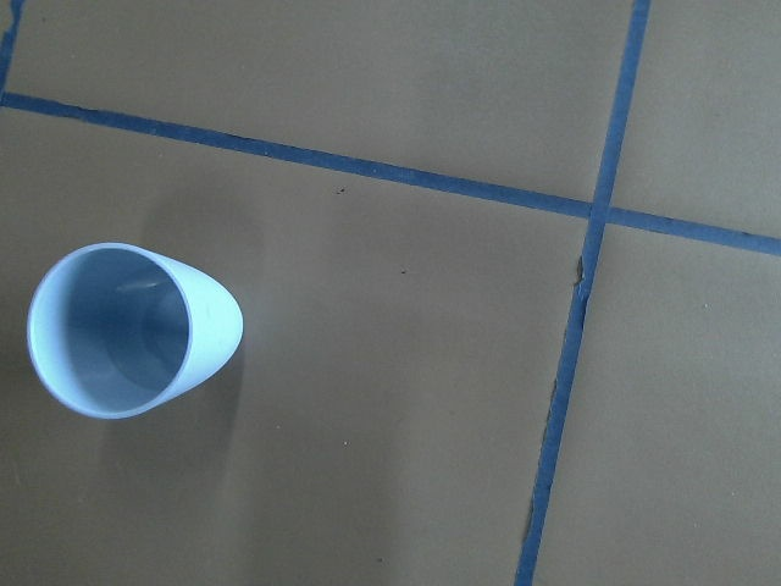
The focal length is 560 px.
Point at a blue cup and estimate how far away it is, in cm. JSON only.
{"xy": [121, 327], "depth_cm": 32.3}
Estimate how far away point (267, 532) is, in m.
0.350
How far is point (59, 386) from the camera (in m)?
0.261
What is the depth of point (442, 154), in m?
0.353
